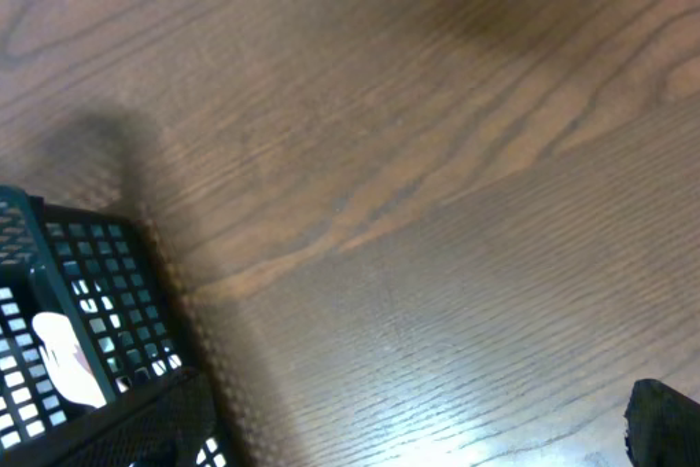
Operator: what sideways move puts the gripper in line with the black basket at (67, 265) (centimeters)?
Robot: left by 20.1
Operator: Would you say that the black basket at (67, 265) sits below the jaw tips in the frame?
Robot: no
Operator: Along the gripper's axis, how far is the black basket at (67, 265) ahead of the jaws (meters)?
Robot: 0.152
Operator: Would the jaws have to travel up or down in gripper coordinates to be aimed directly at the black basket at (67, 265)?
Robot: down
